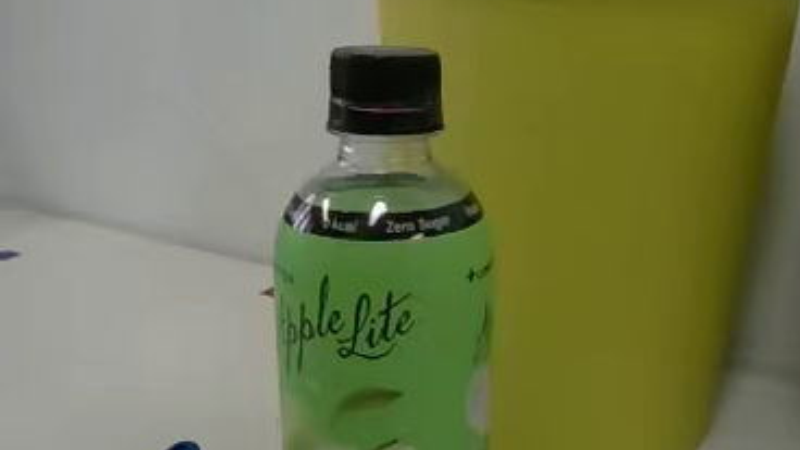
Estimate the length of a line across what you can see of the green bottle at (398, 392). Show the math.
Physical size: about 5.8 cm
Endpoints: (281, 392), (488, 392)
Apparent size = 488 - 281 = 207 px
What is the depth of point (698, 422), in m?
0.42
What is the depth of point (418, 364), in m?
0.23
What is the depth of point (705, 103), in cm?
33.3
